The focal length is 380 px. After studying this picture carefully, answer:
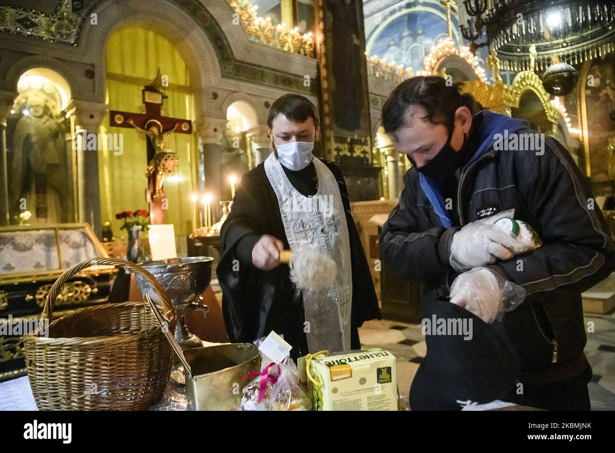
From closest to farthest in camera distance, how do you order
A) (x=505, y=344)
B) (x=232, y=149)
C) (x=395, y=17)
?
(x=505, y=344), (x=232, y=149), (x=395, y=17)

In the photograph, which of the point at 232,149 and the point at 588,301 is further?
the point at 232,149

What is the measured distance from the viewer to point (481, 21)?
451 centimetres

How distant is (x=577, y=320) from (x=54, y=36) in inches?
226

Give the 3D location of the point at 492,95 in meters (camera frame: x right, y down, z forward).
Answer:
(3.60, -2.53, 7.39)

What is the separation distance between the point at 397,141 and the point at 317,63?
6557mm

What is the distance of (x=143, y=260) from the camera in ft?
9.18

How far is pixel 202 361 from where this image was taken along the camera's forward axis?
39.0 inches

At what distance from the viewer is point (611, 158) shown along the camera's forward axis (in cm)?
830

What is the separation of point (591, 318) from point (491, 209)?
15.0 feet

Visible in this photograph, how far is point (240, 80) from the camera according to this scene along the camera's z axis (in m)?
6.11

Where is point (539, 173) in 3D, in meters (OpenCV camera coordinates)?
(0.55, -0.13, 0.90)

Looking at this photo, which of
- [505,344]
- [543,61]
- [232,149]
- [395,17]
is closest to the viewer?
[505,344]

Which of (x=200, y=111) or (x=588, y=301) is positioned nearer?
(x=588, y=301)

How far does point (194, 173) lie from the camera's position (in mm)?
7711

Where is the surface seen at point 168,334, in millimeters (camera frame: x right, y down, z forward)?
(-307, 238, 836)

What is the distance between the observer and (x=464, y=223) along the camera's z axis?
103cm

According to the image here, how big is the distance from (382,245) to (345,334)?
0.48 m

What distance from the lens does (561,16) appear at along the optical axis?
3414 millimetres

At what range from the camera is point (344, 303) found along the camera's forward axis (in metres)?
1.49

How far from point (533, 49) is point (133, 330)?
16.2ft

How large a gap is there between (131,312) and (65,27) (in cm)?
498

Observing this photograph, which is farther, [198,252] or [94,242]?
[198,252]
